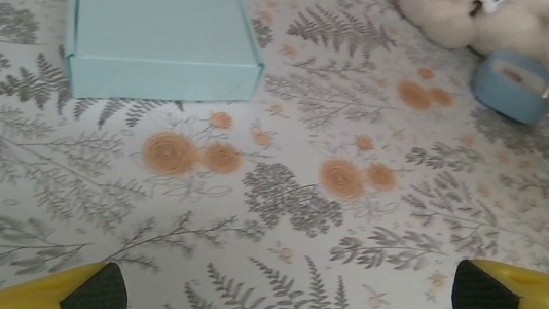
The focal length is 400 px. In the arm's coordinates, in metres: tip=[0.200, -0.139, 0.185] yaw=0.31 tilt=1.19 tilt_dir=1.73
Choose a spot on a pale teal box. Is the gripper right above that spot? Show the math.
Pale teal box: at (159, 40)
Spot straight below the gripper: below the picture
Error right in the picture ≈ -0.058 m
Error up in the picture ≈ 0.234 m
Picture right, in the arm's axes = (cos(yaw), sin(yaw)) = (cos(0.31), sin(0.31)) = (0.952, 0.305)
Picture up, in the arm's axes = (-sin(yaw), cos(yaw)) = (-0.305, 0.952)
Move = error right × picture right + error up × picture up = -0.058 × (0.952, 0.305) + 0.234 × (-0.305, 0.952) = (-0.127, 0.205) m
Goal = tip + move = (0.200, -0.139) + (-0.127, 0.205) = (0.073, 0.066) m
Distance to move = √((-0.127)² + 0.205²) = 0.241 m
Lined up (within 0.02 m)? 0.241 ≥ 0.02, so no
